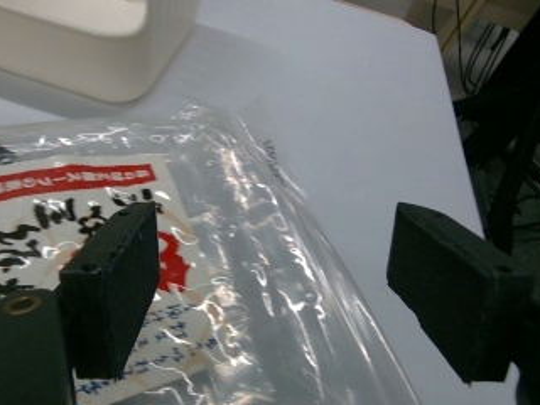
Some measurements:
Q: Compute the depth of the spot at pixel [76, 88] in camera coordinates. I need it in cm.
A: 20.1 cm.
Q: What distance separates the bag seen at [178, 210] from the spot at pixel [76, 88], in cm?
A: 9.9 cm.
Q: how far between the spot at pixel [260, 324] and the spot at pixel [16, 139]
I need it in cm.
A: 15.6 cm.
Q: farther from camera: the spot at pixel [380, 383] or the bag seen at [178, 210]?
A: The bag seen at [178, 210].
